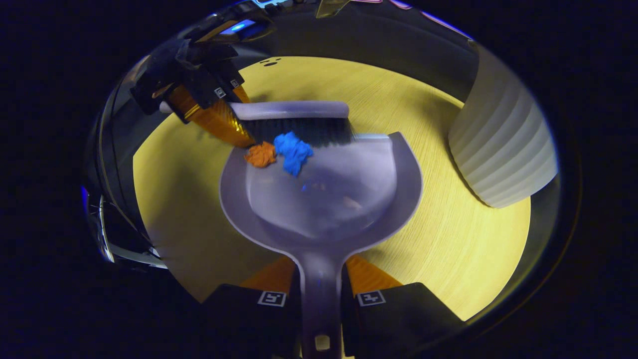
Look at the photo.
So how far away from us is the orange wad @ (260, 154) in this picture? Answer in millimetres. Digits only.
183

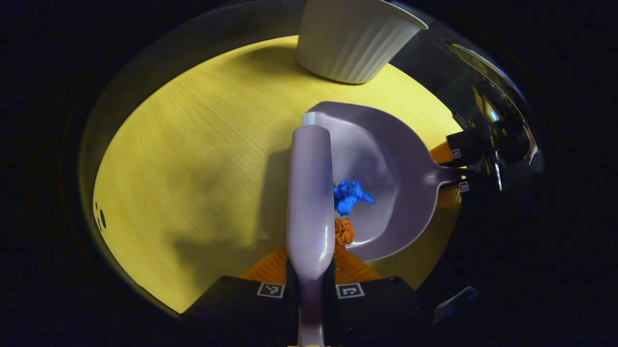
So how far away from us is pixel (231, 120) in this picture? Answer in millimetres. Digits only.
207

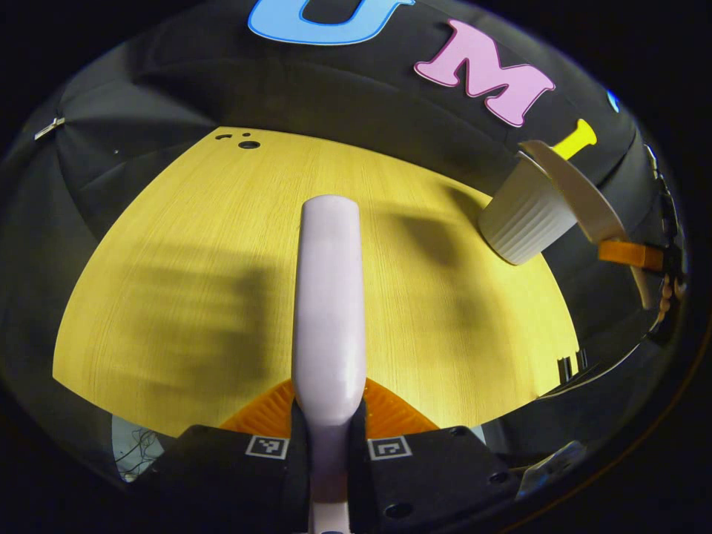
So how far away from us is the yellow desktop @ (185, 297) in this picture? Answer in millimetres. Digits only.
216

